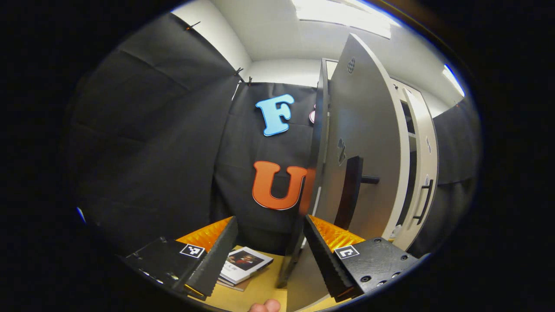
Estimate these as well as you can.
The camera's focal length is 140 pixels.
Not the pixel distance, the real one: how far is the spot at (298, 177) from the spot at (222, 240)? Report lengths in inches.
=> Just about 28.1 in.
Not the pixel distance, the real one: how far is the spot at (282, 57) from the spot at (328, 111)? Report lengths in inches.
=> Just about 65.6 in.
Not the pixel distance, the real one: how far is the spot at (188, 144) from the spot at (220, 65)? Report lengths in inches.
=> Just about 23.4 in.
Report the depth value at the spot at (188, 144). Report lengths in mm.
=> It's about 562 mm away.
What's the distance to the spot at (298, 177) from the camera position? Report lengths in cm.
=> Roughly 78.1 cm.
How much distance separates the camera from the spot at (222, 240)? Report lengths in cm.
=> Approximately 9.0 cm.
